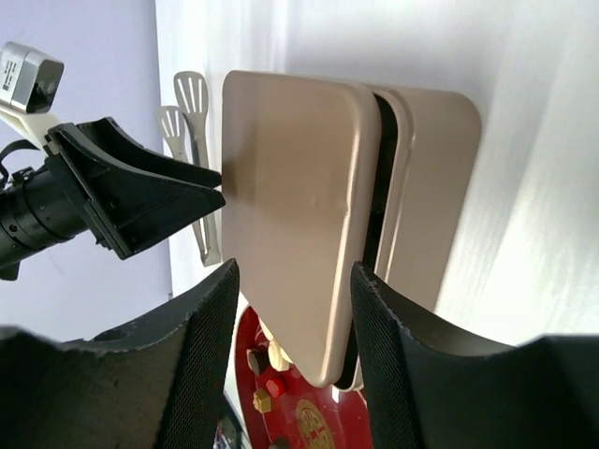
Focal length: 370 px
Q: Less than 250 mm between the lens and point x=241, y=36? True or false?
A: false
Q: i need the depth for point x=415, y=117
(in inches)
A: Along the camera's viewing axis, point x=415, y=117 is 6.1 in out.
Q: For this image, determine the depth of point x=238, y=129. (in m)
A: Looking through the camera, point x=238, y=129 is about 0.270 m away.
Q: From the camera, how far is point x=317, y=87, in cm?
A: The camera is separated from point x=317, y=87 by 18.3 cm.
